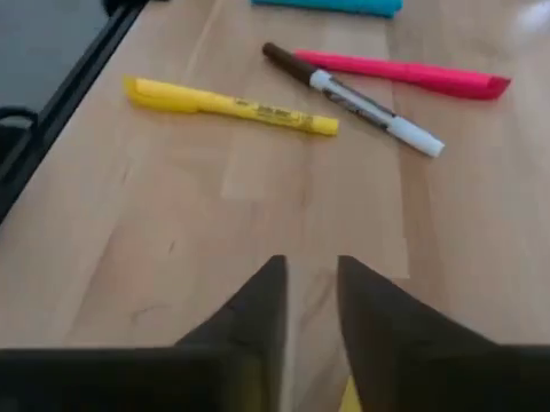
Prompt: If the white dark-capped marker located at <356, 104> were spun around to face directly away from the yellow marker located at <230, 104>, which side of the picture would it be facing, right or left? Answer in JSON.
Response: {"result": "right"}

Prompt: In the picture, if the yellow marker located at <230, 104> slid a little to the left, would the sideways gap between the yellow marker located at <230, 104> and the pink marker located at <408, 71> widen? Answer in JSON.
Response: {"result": "yes"}

